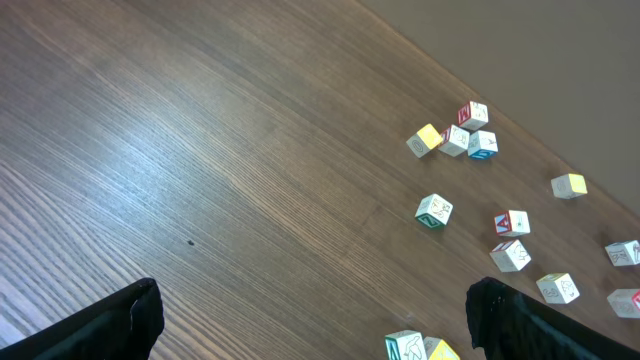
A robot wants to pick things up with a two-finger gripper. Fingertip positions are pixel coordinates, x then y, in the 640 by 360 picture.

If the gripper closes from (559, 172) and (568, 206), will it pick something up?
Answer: Yes

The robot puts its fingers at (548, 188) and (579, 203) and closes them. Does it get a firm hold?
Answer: Yes

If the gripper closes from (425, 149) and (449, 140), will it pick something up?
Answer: No

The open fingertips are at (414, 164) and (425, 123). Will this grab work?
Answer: Yes

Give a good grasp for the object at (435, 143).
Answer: [[404, 137], [433, 157]]

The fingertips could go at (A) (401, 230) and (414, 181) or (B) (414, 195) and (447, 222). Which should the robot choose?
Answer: B

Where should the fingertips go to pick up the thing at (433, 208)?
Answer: [[424, 239], [433, 189]]

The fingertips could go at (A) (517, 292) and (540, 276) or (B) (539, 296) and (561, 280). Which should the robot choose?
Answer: B

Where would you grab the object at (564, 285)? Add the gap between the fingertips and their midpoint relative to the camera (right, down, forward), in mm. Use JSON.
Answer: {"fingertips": [[539, 264], [563, 312]], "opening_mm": 66, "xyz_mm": [316, 147, 438]}

